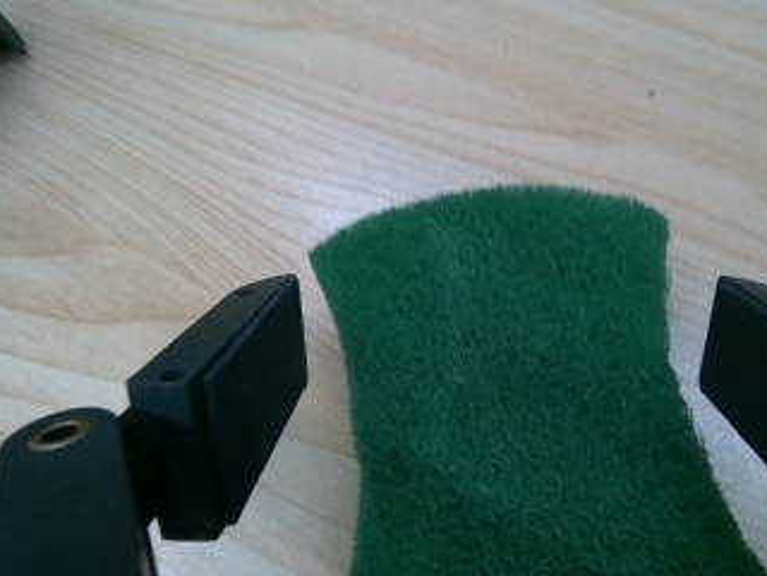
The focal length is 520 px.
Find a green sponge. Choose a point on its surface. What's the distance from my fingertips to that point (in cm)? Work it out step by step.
Where the fingertips would meet: pixel (503, 318), depth ≈ 11.2 cm
Green sponge: pixel (535, 469), depth ≈ 8.8 cm
Forward = object depth - fingertip depth = 8.8 - 11.2 = -2.4 cm
Right of the fingertips ≈ 0.4 cm
Down from the fingertips ≈ 2.4 cm
Total distance = √(forward² + right² + down²) = √((-2.4)² + 0.4² + 2.4²) = 3.4 cm
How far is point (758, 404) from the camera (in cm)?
8.3
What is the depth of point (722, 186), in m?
0.15
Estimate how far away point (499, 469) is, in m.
0.09
